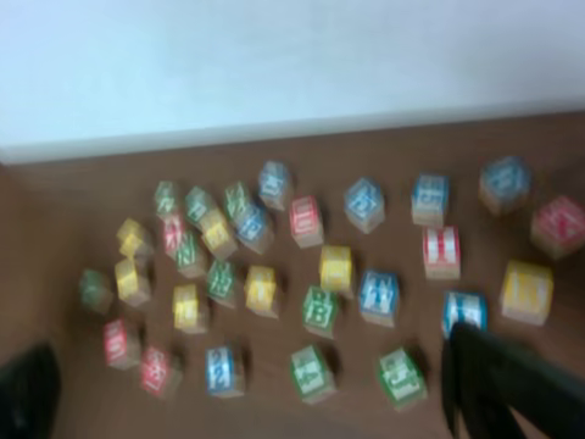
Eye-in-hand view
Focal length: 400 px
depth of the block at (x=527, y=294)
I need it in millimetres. 315mm
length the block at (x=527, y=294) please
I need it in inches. 1.9in
